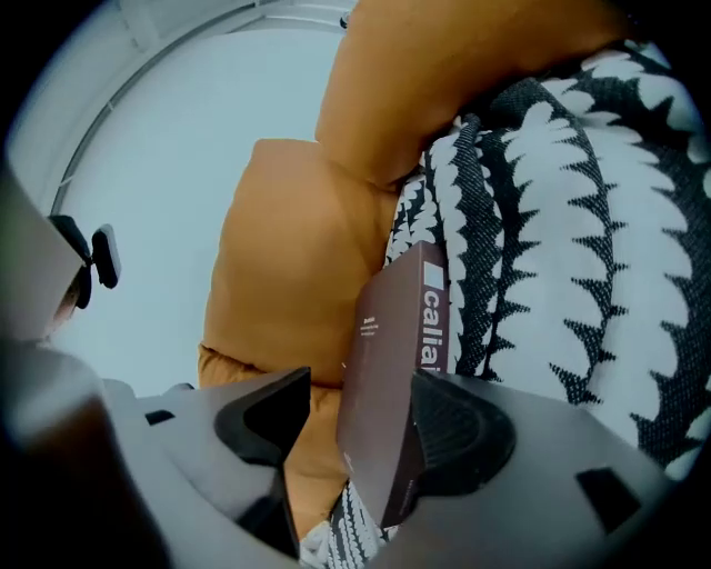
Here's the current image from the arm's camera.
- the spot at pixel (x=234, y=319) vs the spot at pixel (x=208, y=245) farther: spot at pixel (x=208, y=245)
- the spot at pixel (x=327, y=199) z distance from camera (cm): 24.2
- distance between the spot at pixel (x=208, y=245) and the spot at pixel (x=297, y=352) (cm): 47.6
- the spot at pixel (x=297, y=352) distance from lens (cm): 26.4
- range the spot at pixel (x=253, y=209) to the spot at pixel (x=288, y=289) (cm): 15.0
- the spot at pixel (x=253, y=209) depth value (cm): 24.3
